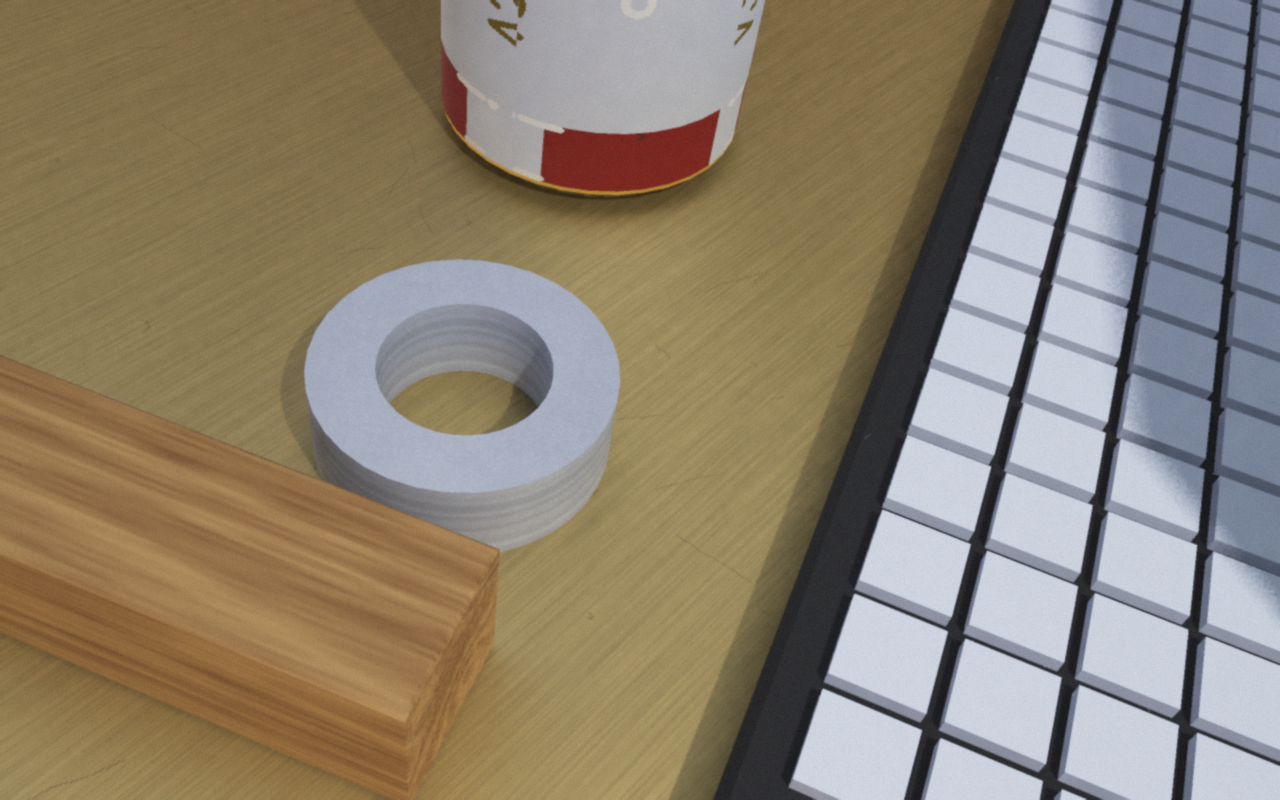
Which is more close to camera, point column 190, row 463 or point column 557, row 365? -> Pretty sure it's point column 190, row 463.
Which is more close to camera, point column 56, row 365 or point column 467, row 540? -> Pretty sure it's point column 467, row 540.
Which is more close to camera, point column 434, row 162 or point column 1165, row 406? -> Pretty sure it's point column 1165, row 406.
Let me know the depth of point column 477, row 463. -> Its depth is about 0.204 meters.
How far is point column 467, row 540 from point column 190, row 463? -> roughly 0.044 meters
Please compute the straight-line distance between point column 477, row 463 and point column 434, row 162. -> roughly 0.106 meters
